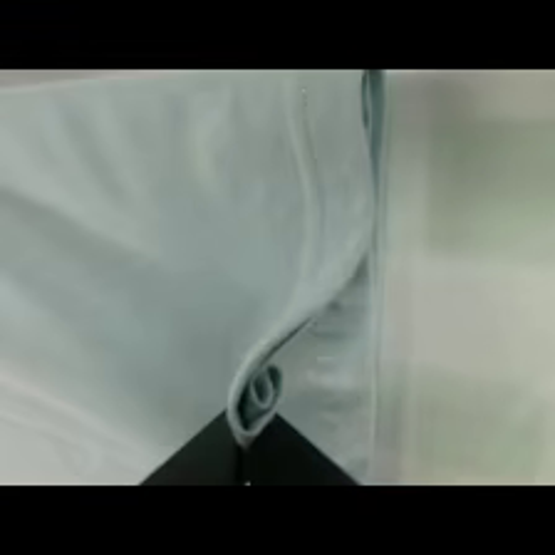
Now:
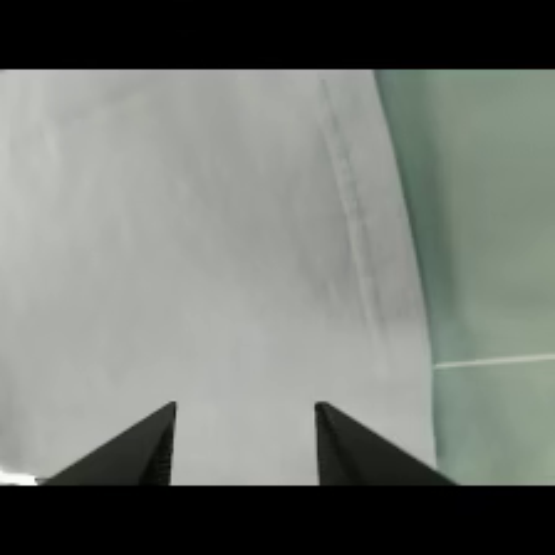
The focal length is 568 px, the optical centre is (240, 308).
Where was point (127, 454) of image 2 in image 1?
on the gripper
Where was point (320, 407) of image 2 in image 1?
on the gripper
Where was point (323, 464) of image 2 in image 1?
on the gripper
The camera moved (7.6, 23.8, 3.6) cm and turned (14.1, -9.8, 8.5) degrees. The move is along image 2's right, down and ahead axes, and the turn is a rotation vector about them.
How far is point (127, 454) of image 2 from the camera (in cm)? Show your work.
Same point in image 1: it moves with the camera, so can't triangulate
Estimated depth ≈ 14.6 cm
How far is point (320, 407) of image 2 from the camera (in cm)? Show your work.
Same point in image 1: it moves with the camera, so can't triangulate
Estimated depth ≈ 19.1 cm
